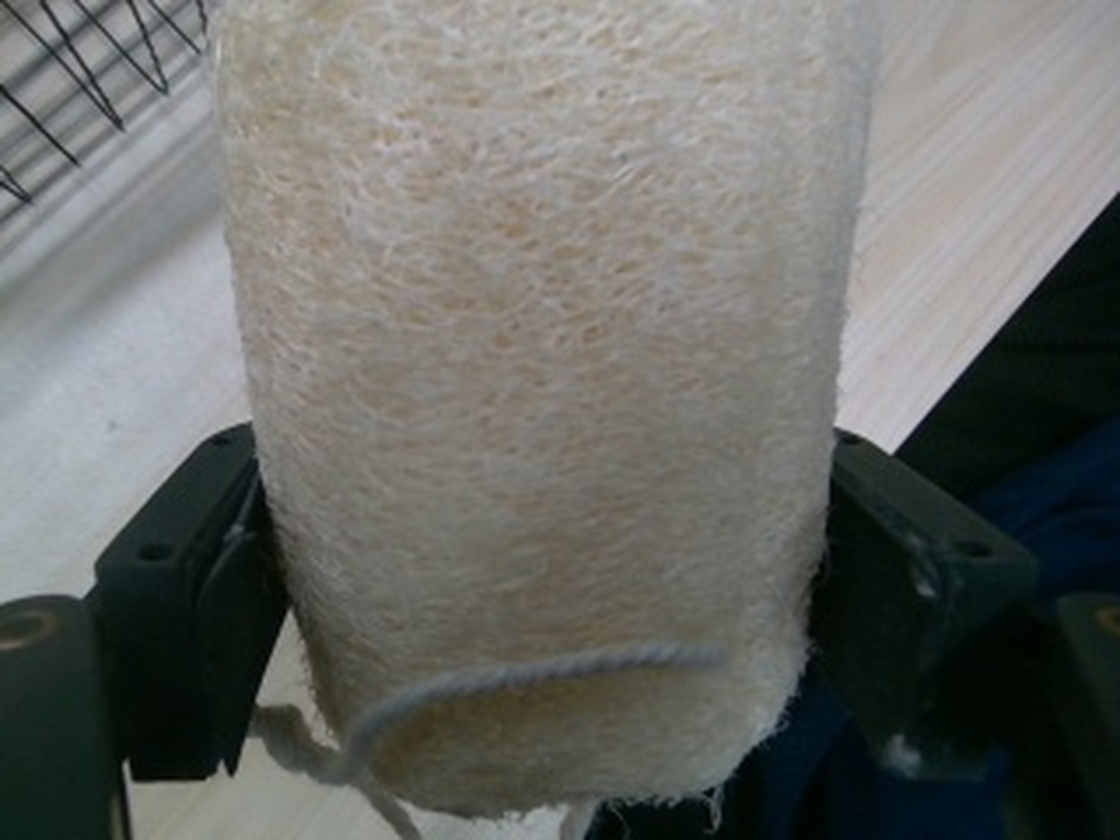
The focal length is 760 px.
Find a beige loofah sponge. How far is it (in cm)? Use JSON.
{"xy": [537, 386], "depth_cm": 5.6}
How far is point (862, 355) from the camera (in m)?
0.220
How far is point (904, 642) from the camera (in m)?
0.070
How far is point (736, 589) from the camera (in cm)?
6.6
